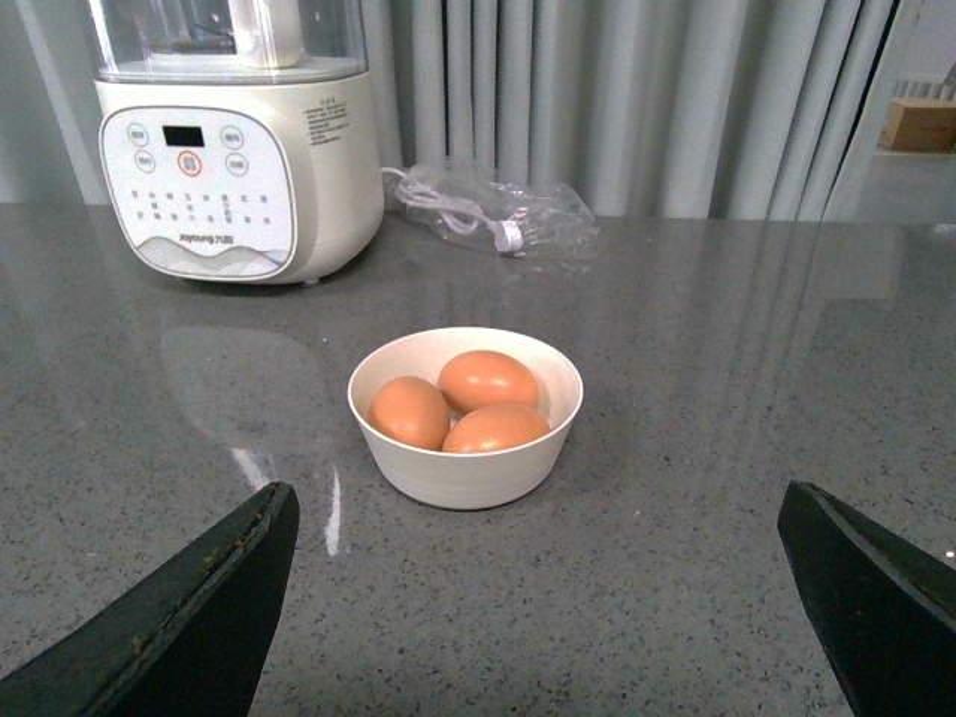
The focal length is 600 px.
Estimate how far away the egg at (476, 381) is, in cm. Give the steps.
Physical size ~ 5.6 cm
Edge pixels: (438, 384), (538, 378)
Size in the image = sqrt((538 - 438)**2 + (384 - 378)**2) = 100 px
Depth = focal length * physical size / size in the image = 600 * 5.6 / 100 = 33.6 cm
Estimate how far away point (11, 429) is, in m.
0.346
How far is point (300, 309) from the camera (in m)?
0.485
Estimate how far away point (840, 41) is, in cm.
60.2
